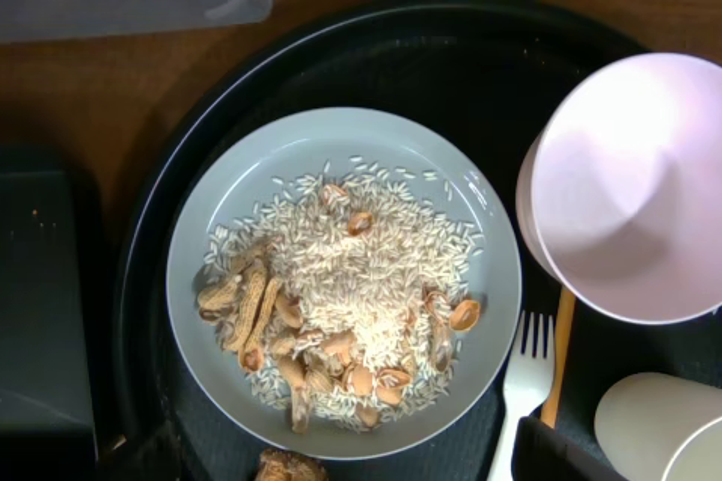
1. Which way and how far, horizontally and vertically, to line the fingers up with the black tray at (471, 67)?
67 millimetres to the right; 56 millimetres up.
2. Which way and how far, horizontally and vertically, to line the fingers up with the plate at (312, 140)?
19 millimetres to the left; 20 millimetres up.
3. How far away along the pointing direction is the plate at (312, 140) from the gripper fingertips?
198 millimetres.
4. Distance the end effector must still advance to draw even with the black tray at (471, 67)?
218 millimetres.
